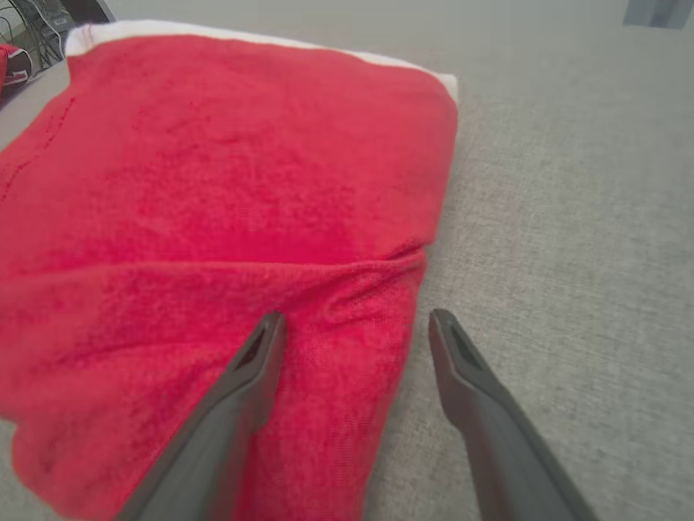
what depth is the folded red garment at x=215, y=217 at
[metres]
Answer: around 0.111 metres
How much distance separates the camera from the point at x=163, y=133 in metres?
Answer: around 0.123 metres
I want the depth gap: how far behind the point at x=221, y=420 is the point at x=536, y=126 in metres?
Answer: around 0.100 metres
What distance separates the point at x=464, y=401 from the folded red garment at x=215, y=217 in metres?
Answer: around 0.087 metres
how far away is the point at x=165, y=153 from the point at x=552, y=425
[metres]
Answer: around 0.143 metres
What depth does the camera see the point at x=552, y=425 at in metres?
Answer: around 0.093 metres
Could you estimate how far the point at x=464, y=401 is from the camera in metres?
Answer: around 0.077 metres
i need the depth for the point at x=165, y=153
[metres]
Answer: around 0.121 metres
